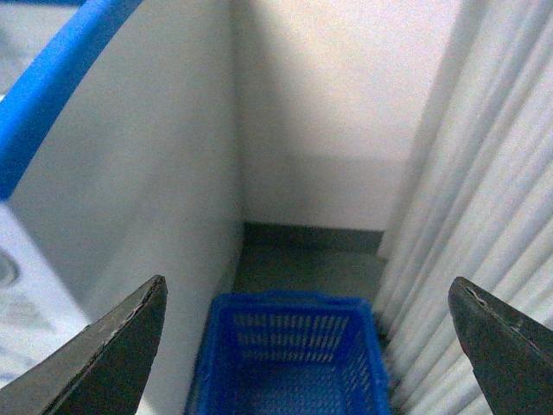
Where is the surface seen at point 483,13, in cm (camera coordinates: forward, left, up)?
(52.4, -31.7, 30.5)

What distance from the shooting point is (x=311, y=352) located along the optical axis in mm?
769

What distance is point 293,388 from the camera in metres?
0.73

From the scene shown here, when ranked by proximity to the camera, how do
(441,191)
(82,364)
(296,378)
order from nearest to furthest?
(82,364) < (441,191) < (296,378)

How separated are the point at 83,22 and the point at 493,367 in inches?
12.39

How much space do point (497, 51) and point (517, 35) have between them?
0.03 metres

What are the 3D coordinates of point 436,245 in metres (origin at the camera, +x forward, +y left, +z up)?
(0.607, -0.283, -0.059)

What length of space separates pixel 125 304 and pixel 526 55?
49.7 cm

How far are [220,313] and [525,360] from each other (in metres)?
0.66

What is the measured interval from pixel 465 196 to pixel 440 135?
0.435 ft

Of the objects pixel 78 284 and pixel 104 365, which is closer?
pixel 104 365

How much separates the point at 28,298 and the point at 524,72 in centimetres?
55.0

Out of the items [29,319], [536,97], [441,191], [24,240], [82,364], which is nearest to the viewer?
[82,364]

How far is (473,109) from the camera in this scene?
0.49 meters

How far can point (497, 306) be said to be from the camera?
8.4 cm

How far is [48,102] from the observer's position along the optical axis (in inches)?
8.56

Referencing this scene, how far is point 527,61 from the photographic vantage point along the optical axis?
396mm

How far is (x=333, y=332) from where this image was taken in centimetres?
71.9

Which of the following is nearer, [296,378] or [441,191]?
[441,191]

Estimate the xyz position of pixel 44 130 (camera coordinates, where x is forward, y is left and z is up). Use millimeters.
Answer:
(217, 148, 52)

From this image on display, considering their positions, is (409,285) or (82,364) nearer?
(82,364)

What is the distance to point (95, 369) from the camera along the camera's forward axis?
66 millimetres

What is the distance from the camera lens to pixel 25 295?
0.26 m
